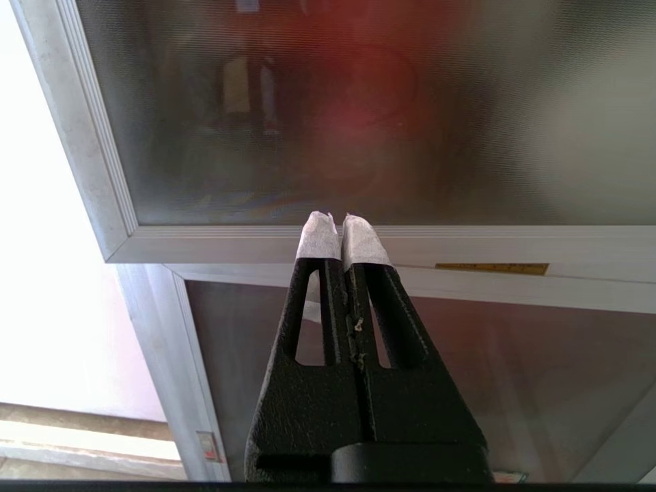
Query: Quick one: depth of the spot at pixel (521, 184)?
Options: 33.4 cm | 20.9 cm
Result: 33.4 cm
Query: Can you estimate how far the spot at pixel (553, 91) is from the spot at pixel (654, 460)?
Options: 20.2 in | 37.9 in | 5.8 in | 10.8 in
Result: 20.2 in
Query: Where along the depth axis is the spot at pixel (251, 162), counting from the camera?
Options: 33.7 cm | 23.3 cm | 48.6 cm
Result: 33.7 cm
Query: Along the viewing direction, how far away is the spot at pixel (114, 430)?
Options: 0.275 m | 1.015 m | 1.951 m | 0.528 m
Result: 1.015 m
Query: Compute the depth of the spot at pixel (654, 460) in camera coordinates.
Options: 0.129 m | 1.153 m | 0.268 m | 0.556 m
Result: 0.556 m
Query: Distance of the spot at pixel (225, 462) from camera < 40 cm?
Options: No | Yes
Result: No
